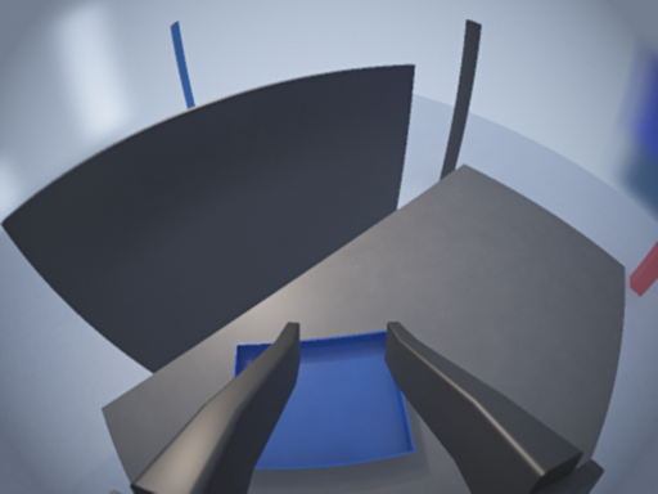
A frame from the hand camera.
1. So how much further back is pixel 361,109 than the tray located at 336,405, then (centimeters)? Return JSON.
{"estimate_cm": 42.9}
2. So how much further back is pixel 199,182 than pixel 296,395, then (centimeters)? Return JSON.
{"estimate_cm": 18.8}
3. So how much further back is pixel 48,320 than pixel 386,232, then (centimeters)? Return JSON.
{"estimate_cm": 53.8}
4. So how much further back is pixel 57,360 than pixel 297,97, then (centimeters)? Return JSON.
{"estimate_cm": 38.1}
